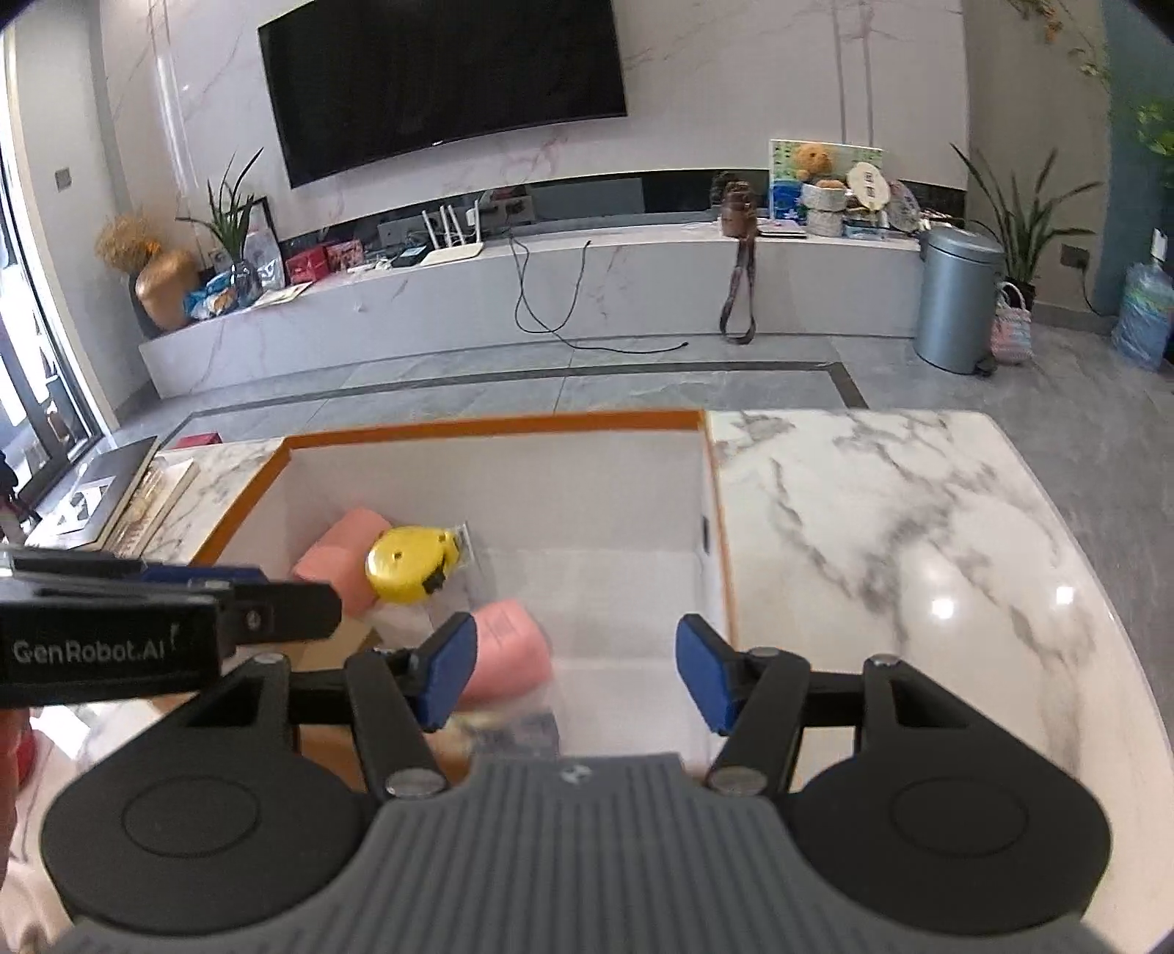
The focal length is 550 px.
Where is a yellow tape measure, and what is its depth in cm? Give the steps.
Position in the image: (408, 563)
Edge pixels: (365, 565), (461, 565)
Span in the image = 461 − 365 = 96 px
Real span ≈ 5.9 cm
Distance = focal length × real span ÷ span in the image = 550 × 5.9 ÷ 96 = 33.8 cm
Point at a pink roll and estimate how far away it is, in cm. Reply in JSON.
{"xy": [342, 560], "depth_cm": 34.3}
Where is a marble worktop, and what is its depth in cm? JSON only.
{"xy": [896, 529], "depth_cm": 36.9}
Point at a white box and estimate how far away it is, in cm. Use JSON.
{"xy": [514, 481], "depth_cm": 35.7}
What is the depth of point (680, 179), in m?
1.555
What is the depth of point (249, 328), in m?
1.751
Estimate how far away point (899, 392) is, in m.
1.259
